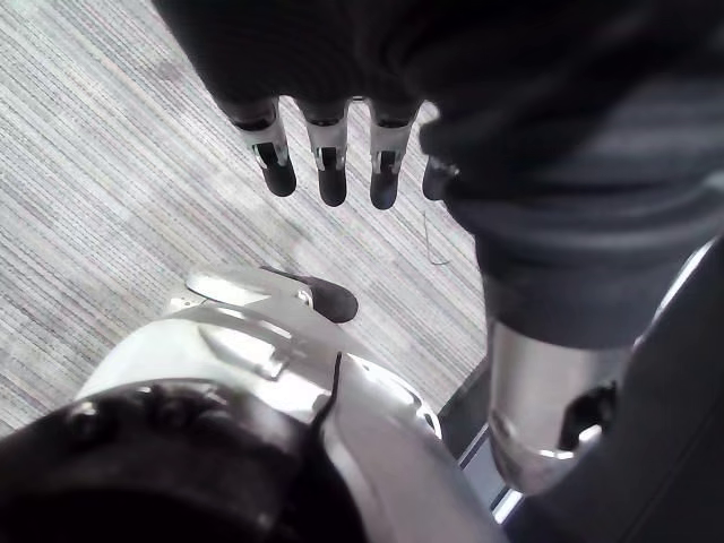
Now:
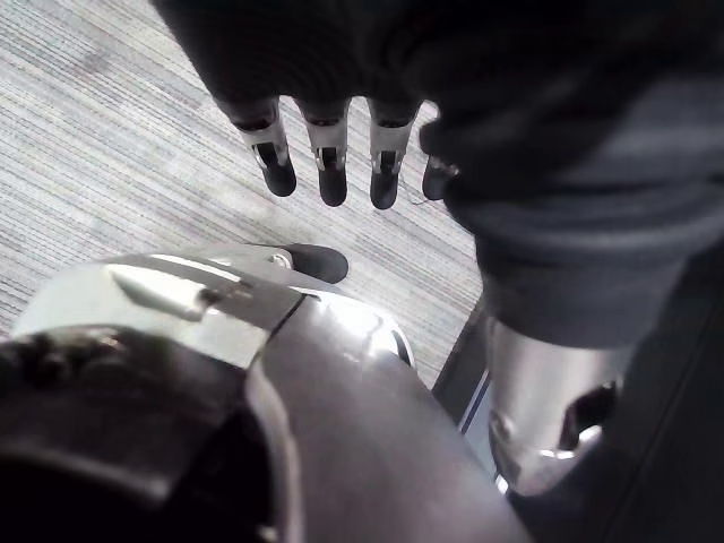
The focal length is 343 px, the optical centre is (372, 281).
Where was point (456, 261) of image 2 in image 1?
[461, 326]
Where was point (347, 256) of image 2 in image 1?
[358, 298]
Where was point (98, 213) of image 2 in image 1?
[135, 208]
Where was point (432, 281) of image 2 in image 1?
[435, 340]
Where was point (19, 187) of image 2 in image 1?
[65, 166]
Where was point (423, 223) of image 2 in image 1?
[438, 283]
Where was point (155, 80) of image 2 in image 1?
hidden
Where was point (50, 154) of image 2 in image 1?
[103, 143]
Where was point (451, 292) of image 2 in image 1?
[451, 355]
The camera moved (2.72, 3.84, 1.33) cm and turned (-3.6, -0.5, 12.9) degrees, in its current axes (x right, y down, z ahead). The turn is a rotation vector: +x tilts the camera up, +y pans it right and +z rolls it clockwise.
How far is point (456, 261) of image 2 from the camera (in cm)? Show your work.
In image 1: (461, 326)
Lens distortion: small
With the camera's turn undone = (461, 326) rotated by (3.6, 0.5, -12.9) degrees = (469, 283)
Parallax in y = 283 - 261 = 22 px
Pixels from centre = 283 - 281 = 2 px
Depth = (focal length * move down - pixels from centre * move ahead) / parallax = (343 * 3.84 - 2 * 1.33) / 22 = (1317.12 - 2.66) / 22 = 1314.46 / 22 = 59.7 cm
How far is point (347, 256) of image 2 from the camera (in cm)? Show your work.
In image 1: (358, 298)
Lens distortion: small
With the camera's turn undone = (358, 298) rotated by (3.6, 0.5, -12.9) degrees = (363, 279)
Parallax in y = 279 - 256 = 23 px
Pixels from centre = 279 - 281 = -2 px
Depth = (focal length * move down - pixels from centre * move ahead) / parallax = (343 * 3.84 - (-2) * 1.33) / 23 = (1317.12 - (-2.66)) / 23 = 1319.78 / 23 = 57.4 cm
